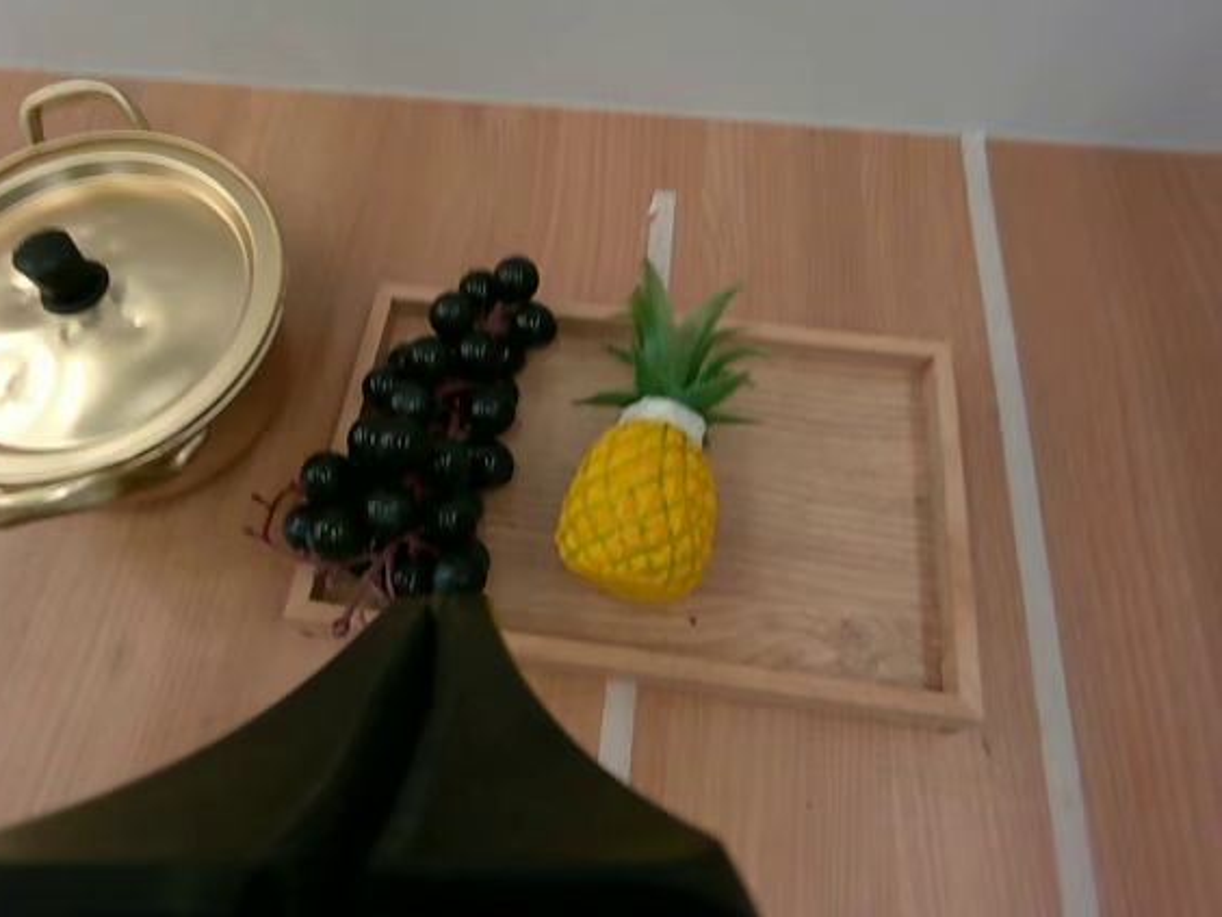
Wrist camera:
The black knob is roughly 2.2cm across.
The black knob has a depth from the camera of 32.0cm.
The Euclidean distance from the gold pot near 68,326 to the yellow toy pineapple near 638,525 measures 23.4cm.
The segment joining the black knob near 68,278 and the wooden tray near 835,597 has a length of 32.5cm.
